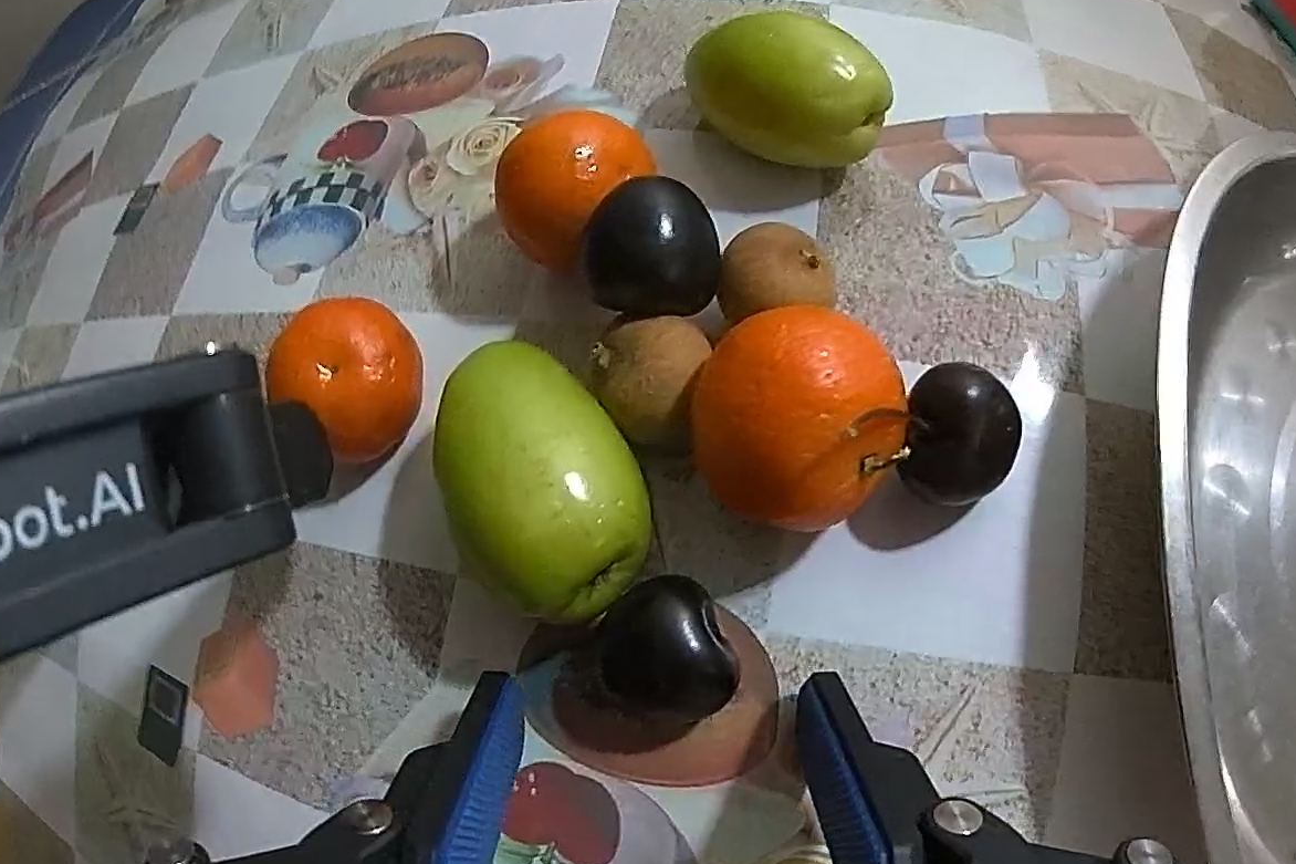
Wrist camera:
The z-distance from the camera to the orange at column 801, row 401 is 105 mm.
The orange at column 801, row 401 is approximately 35 mm in width.
